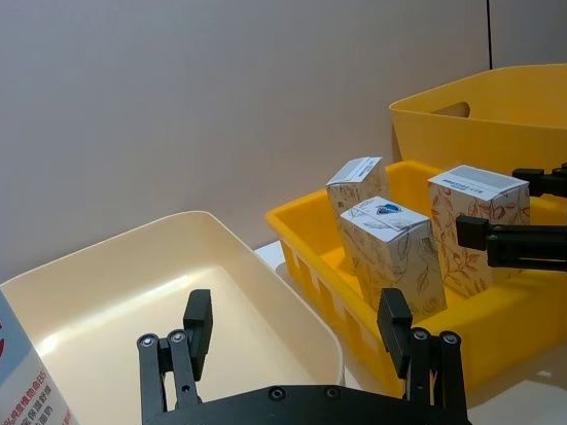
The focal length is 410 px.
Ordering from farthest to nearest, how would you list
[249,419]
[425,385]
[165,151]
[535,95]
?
[535,95]
[165,151]
[425,385]
[249,419]

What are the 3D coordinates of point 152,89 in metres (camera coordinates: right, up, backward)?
(-0.135, 0.128, -0.422)

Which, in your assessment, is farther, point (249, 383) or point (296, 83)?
point (296, 83)

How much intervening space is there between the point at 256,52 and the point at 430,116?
20.0 centimetres

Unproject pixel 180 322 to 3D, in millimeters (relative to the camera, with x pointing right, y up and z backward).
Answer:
(-104, -111, -404)

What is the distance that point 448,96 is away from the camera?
1.803 feet

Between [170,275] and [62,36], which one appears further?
[170,275]

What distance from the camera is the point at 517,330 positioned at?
9.56 inches

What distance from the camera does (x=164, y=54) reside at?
1.366 feet

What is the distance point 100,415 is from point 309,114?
14.79 inches

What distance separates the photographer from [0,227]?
407 mm

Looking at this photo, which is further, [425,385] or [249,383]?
[249,383]

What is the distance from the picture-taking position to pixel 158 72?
42.0cm

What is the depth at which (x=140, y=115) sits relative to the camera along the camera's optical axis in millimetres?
424

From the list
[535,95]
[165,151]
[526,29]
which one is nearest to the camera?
[165,151]

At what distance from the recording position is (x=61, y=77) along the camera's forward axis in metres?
0.389

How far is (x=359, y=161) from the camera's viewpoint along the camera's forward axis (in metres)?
0.388

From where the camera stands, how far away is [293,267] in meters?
0.401

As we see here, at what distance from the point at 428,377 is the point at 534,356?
0.170 meters

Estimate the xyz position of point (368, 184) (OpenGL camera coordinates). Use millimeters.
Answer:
(75, 24, -357)

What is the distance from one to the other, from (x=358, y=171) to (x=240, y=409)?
10.81 inches

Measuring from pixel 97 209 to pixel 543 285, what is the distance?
16.09 inches

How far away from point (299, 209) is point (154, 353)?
0.284 meters
